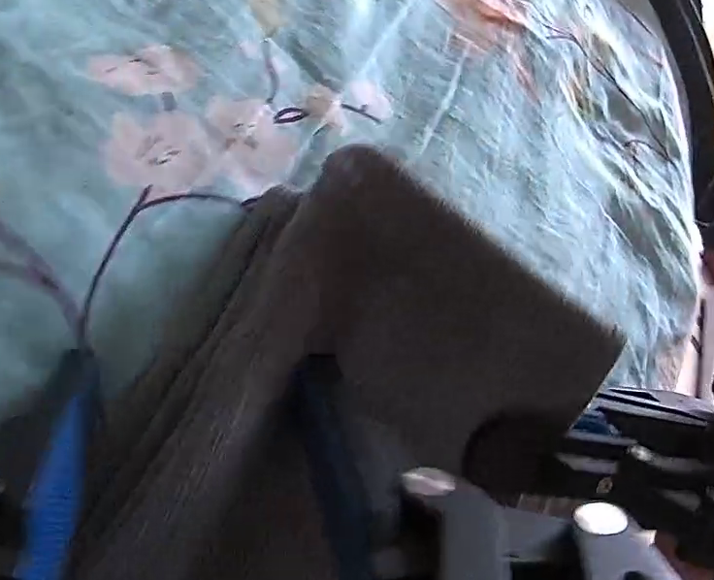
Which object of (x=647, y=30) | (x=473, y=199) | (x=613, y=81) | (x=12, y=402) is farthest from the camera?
(x=647, y=30)

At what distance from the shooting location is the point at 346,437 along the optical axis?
0.098 metres

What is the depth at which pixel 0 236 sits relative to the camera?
0.346 ft

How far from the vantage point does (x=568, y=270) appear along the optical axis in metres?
0.225

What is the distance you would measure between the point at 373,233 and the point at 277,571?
79 mm

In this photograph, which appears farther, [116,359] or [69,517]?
[116,359]

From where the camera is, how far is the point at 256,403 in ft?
0.380

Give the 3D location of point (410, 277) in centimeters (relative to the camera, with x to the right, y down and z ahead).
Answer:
(1.2, -0.2, 13.1)

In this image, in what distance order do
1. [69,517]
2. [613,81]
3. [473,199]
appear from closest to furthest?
[69,517], [473,199], [613,81]

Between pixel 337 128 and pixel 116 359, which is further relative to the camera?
pixel 337 128

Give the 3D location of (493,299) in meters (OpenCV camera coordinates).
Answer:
(0.032, 0.003, 0.138)

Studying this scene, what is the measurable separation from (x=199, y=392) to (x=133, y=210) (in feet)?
0.144

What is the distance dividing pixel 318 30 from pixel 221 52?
3.8cm

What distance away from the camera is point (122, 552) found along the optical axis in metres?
0.100

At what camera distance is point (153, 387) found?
0.120m

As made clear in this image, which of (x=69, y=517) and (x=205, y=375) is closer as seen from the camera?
(x=69, y=517)

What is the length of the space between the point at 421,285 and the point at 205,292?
0.159 ft

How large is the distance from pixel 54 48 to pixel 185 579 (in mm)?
123

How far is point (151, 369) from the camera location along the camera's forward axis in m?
0.121

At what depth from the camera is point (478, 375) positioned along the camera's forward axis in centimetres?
14.5

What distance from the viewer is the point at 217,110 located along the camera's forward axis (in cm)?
14.3

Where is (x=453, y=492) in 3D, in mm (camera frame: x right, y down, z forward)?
(15, 29, 84)

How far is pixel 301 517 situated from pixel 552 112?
194 mm
